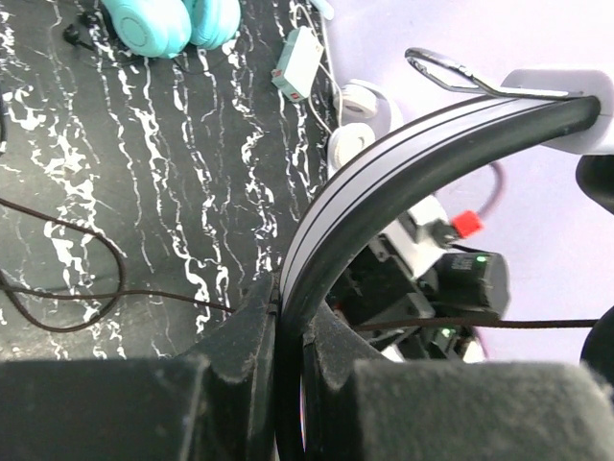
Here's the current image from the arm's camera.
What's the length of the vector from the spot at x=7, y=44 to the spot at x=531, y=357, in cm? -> 84.5cm
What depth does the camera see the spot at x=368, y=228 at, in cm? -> 9.2cm
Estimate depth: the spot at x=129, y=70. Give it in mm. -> 495mm
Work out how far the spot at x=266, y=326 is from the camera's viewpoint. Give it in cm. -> 9.5cm
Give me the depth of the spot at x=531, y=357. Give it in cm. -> 70.6cm
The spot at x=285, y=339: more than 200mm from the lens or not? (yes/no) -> no
